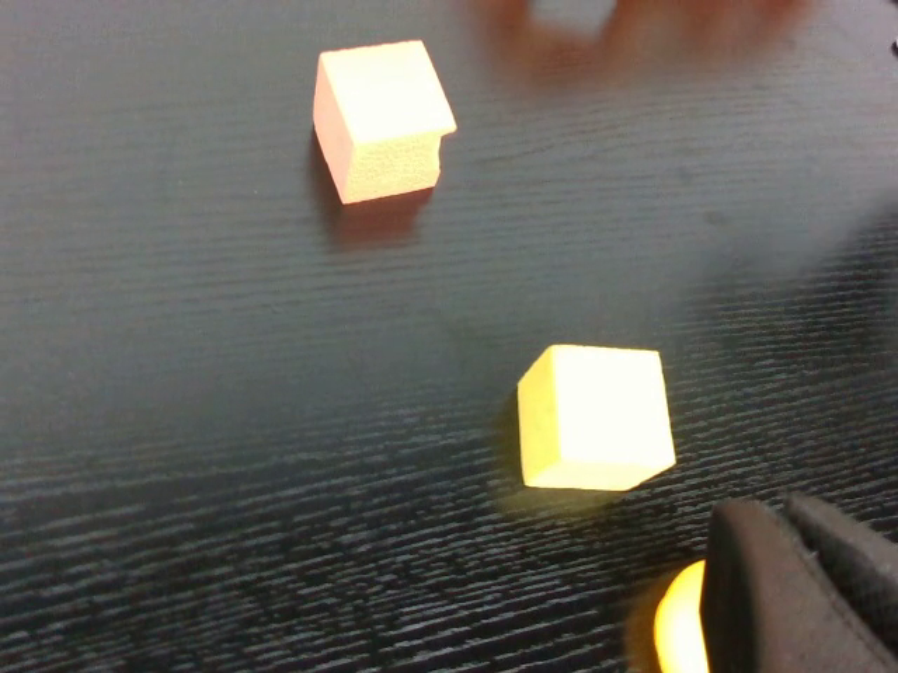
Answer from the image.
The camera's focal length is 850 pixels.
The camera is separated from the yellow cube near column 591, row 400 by 0.26 metres.
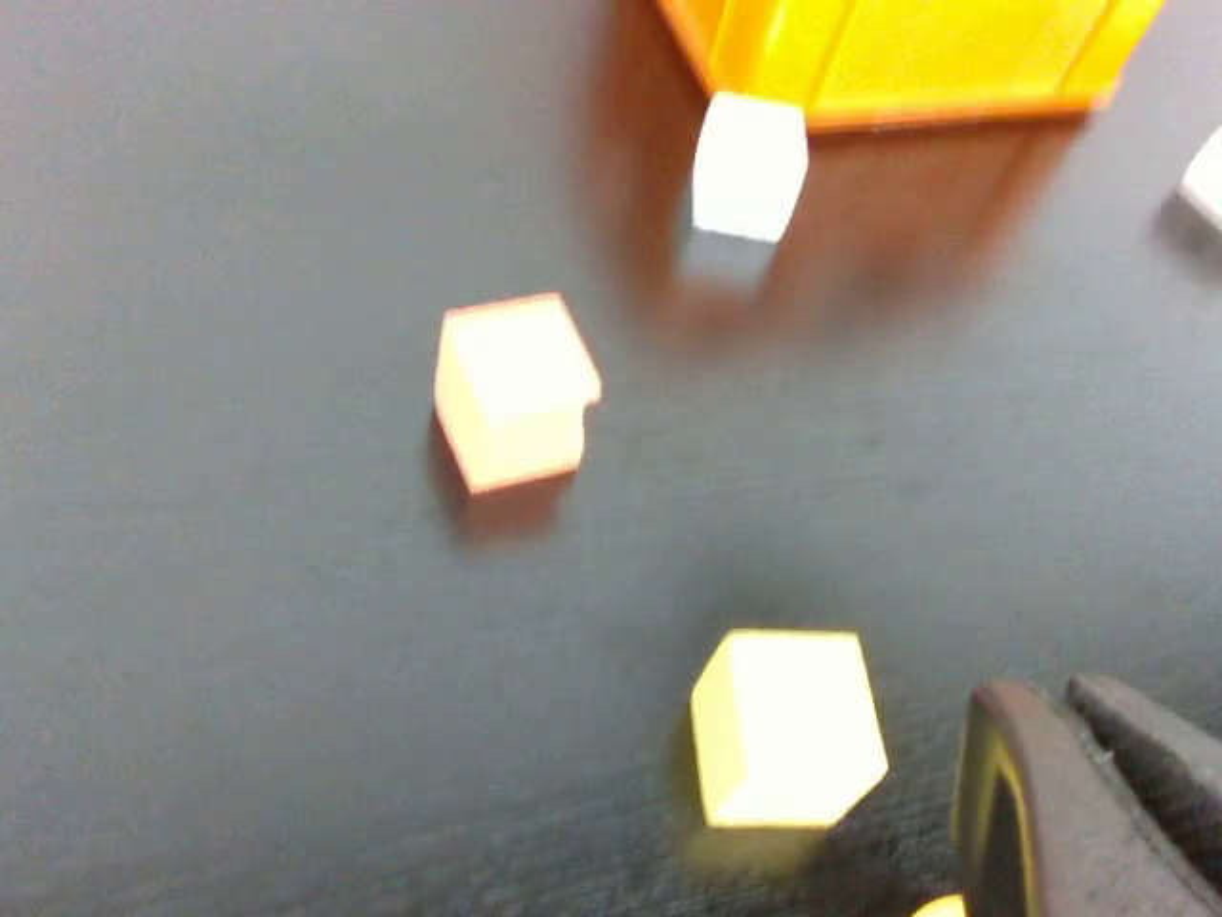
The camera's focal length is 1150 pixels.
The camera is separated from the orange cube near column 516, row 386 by 0.34 metres.
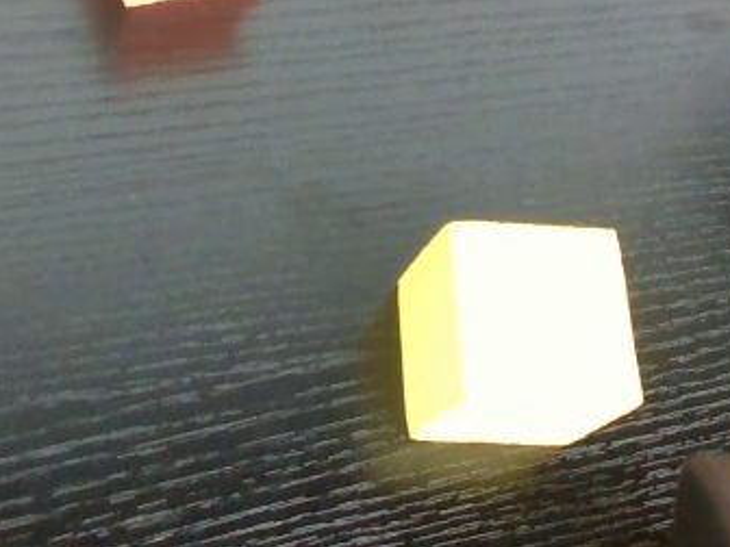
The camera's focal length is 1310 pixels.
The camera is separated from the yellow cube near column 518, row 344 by 0.26 metres.
